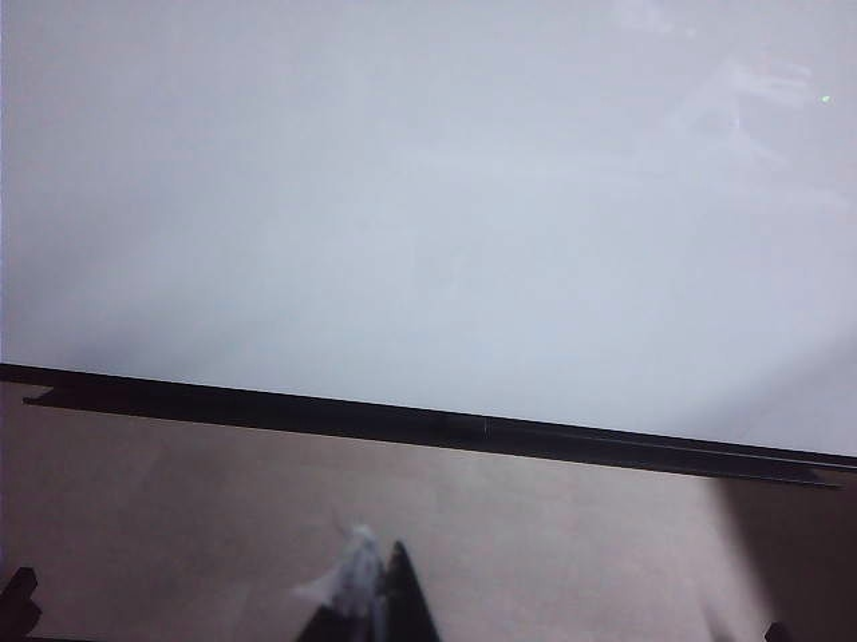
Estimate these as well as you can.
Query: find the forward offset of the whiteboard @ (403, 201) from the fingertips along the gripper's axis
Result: 32.0 cm
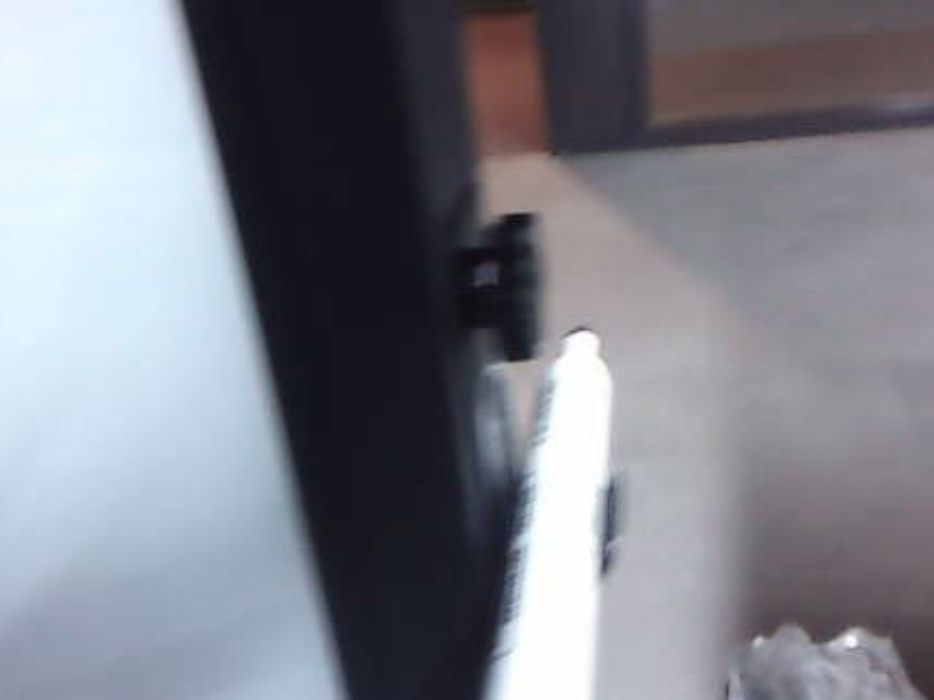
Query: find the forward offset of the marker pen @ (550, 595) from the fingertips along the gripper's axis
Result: 5.3 cm
